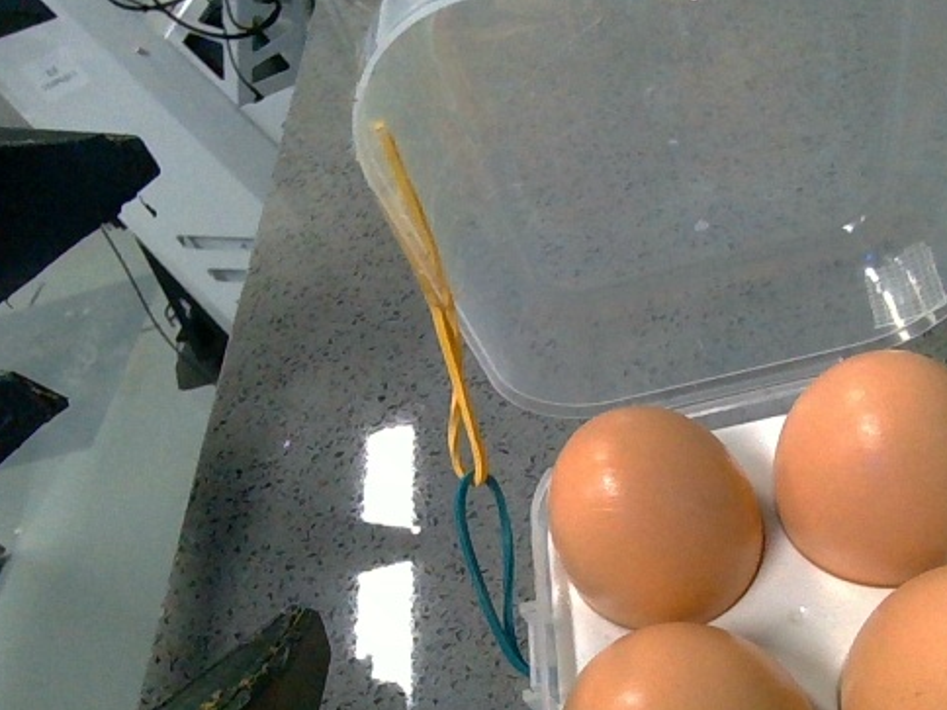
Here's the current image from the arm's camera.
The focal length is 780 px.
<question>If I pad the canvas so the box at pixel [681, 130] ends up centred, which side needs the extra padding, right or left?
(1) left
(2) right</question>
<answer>2</answer>
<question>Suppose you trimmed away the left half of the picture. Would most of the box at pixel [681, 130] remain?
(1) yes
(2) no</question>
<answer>1</answer>
